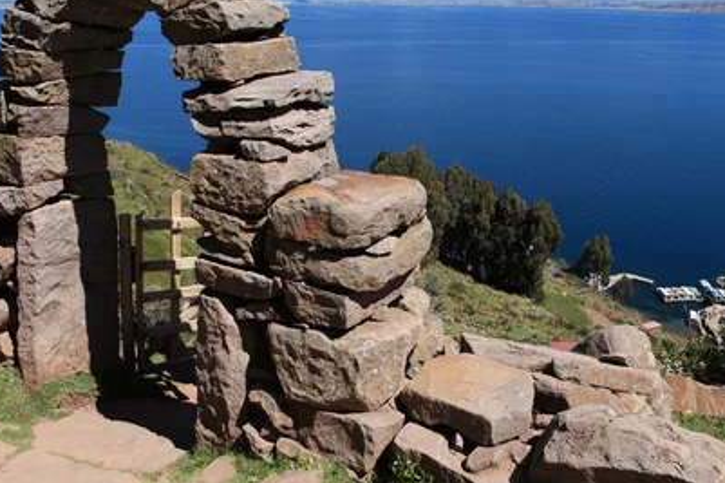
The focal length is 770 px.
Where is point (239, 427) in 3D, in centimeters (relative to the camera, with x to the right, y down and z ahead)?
(-127, 193, 810)

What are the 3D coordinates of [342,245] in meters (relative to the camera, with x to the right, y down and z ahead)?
(-0.18, 0.03, 6.94)

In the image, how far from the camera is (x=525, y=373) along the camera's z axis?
24.8 ft

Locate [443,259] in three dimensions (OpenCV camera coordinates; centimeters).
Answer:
(585, 127, 5512)

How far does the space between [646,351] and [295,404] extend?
383 centimetres

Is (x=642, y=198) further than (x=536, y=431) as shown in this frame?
Yes

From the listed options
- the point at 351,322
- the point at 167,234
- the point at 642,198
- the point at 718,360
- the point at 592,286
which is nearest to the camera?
the point at 351,322

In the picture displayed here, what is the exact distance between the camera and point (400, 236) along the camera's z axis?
7.77 m

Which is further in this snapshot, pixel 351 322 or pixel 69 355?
pixel 69 355

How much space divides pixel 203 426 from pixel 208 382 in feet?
1.83

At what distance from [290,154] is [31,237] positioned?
4.23 metres

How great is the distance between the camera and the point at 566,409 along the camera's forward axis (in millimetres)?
7137

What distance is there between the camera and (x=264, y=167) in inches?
289

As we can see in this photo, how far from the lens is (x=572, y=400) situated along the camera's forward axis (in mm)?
7377

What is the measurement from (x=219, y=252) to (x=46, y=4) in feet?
13.4

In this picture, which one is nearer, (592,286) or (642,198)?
(592,286)

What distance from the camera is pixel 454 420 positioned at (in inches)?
277

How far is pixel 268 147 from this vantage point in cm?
735

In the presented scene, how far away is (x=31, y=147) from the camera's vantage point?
9741mm

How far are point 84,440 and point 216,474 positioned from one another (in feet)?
7.67

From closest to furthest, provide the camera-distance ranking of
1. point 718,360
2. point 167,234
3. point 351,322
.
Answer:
point 351,322 → point 718,360 → point 167,234

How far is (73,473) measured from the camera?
8249 mm

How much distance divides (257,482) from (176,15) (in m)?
4.62
